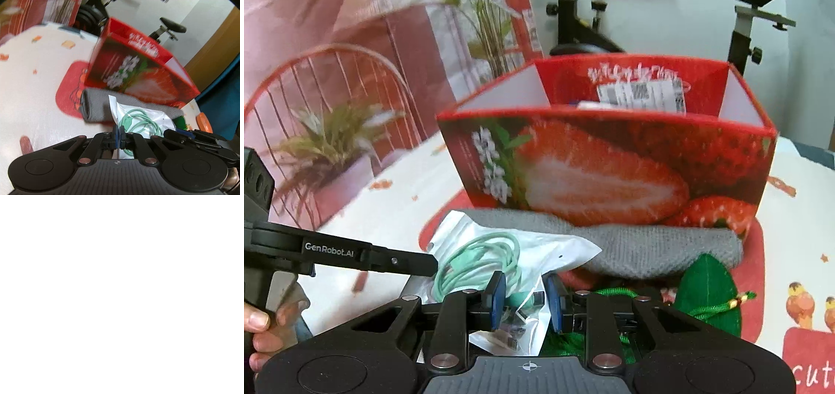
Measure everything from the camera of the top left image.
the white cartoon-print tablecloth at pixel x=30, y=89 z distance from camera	6in
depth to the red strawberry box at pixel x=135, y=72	8in
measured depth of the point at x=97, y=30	30in
